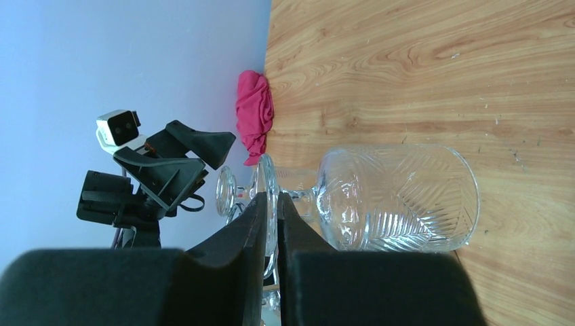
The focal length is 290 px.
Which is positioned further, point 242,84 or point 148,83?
point 242,84

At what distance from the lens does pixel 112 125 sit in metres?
0.39

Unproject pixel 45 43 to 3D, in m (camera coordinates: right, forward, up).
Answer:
(-0.541, 0.652, 0.266)

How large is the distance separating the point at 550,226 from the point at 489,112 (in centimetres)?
12.3

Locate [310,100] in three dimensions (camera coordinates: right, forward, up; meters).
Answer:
(0.055, 0.618, 0.129)

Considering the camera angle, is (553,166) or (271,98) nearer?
(553,166)

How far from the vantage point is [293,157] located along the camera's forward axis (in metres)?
0.66

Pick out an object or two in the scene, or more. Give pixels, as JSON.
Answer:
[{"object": "glass goblet", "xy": [400, 197]}]

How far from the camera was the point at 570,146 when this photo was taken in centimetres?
25.2

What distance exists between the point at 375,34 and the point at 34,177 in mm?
791

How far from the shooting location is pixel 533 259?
26.7 cm

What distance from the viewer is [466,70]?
33.5 cm

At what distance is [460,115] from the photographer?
33.7cm

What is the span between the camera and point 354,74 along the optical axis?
1.652 feet

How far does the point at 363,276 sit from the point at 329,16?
0.63 meters

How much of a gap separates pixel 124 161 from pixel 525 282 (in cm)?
45.1

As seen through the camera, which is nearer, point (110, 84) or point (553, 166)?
point (553, 166)

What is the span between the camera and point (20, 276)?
32 mm
